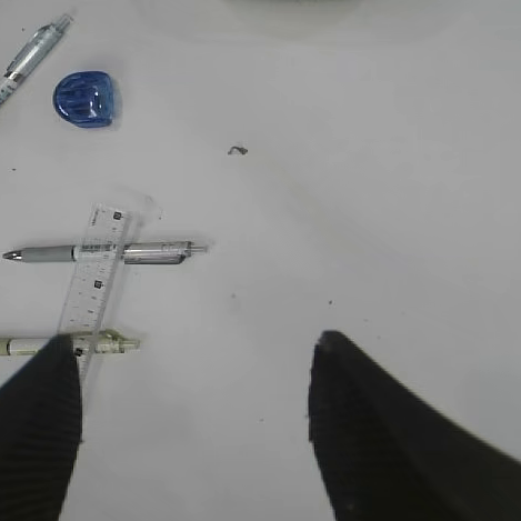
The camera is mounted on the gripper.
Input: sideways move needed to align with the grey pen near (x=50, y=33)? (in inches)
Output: From here, 3.7 inches to the left.
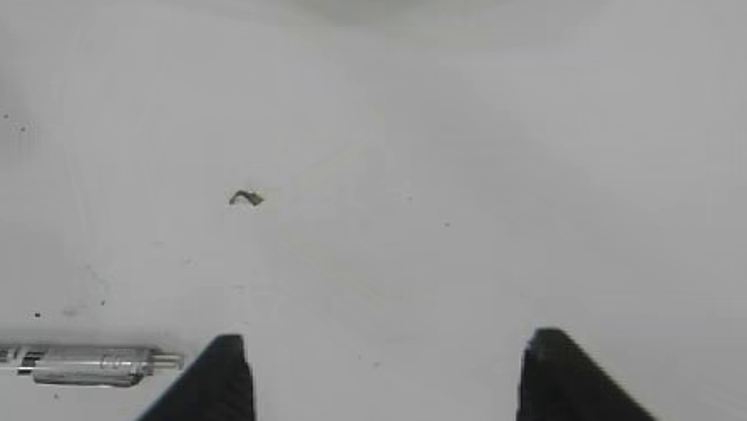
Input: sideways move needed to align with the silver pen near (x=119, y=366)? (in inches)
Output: From here, 4.0 inches to the left.
